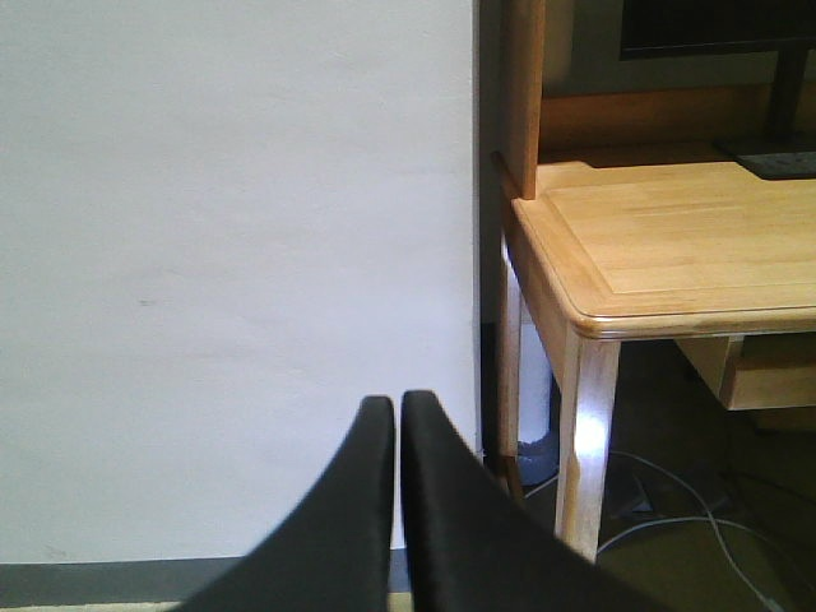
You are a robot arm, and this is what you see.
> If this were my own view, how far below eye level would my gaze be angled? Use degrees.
approx. 30°
